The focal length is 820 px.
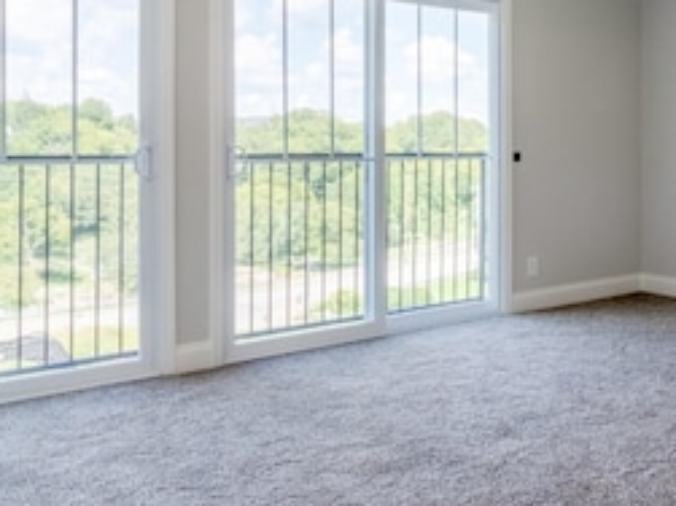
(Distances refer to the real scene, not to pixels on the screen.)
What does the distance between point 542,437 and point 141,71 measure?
2.58m

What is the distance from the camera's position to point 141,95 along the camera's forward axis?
4215 millimetres

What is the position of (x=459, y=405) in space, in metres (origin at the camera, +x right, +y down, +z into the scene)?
(0.54, 0.65, 3.58)

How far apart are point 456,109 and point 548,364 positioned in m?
1.86

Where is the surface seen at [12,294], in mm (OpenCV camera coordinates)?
(-1402, 161, 4084)

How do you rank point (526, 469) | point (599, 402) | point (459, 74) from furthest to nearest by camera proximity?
point (459, 74)
point (599, 402)
point (526, 469)

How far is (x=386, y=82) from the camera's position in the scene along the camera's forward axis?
192 inches

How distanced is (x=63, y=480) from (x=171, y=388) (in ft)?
3.43

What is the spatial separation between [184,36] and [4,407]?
72.9 inches

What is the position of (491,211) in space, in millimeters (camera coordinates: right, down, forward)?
(1027, -278, 5333)

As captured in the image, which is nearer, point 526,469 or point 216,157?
point 526,469

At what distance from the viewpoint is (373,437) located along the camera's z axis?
326cm

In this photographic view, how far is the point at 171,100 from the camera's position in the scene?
4202 mm

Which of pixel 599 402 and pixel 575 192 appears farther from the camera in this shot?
pixel 575 192

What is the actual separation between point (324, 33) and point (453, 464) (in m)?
2.66

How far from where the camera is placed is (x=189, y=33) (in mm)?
4226

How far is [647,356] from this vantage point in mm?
4133

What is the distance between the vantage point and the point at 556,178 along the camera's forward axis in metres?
5.49

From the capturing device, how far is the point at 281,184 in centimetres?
464

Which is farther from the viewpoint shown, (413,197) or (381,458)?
(413,197)

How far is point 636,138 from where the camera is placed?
5.80 metres

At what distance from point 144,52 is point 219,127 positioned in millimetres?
507

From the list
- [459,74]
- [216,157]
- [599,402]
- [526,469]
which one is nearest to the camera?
[526,469]
